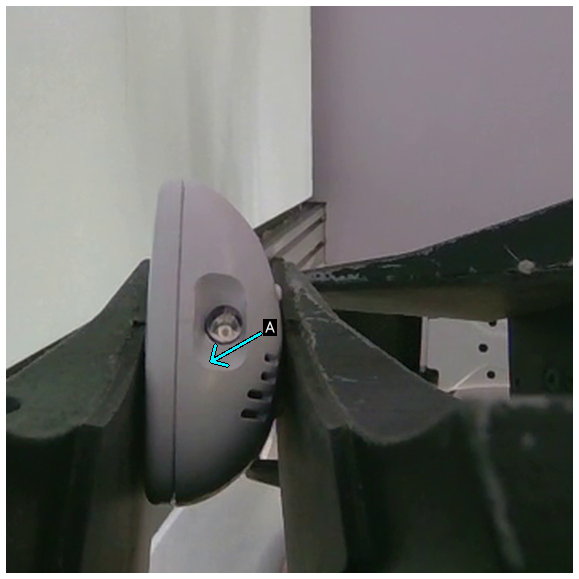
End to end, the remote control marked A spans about two inches.
